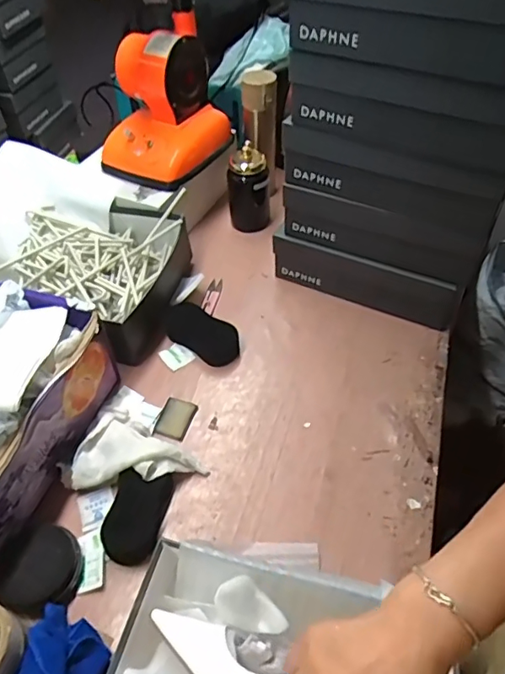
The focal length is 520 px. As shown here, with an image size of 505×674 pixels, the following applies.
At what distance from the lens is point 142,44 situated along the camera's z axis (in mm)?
868

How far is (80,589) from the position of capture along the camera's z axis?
0.585m

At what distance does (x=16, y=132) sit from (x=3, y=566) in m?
0.835

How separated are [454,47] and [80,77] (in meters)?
0.895

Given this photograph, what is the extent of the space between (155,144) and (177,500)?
0.593 meters

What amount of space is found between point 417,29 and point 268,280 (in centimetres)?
45.6

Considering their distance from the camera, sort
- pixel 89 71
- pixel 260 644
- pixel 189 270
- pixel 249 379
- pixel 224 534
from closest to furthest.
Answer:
pixel 260 644 → pixel 224 534 → pixel 249 379 → pixel 189 270 → pixel 89 71

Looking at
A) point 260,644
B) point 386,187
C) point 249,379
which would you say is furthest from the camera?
point 249,379

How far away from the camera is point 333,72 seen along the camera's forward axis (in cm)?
60.8

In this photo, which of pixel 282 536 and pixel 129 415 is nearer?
pixel 282 536

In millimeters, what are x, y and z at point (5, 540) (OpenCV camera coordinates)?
(-285, 235, 595)

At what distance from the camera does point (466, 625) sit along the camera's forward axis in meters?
0.329

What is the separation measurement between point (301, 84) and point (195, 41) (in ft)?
1.049

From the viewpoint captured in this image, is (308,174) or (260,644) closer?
(260,644)

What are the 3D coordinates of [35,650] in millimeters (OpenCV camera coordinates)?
(-214, 310, 510)

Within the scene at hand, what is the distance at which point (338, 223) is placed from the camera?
77.5 centimetres

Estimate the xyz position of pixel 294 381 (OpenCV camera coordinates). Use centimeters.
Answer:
(6.2, 6.5, 76.5)

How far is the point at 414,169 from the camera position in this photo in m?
0.649

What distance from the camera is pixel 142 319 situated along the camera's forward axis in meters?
0.812

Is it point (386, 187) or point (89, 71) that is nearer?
point (386, 187)

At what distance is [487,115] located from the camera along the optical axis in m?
0.557

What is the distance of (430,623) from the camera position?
1.087 ft

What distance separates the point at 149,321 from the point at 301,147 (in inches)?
13.56
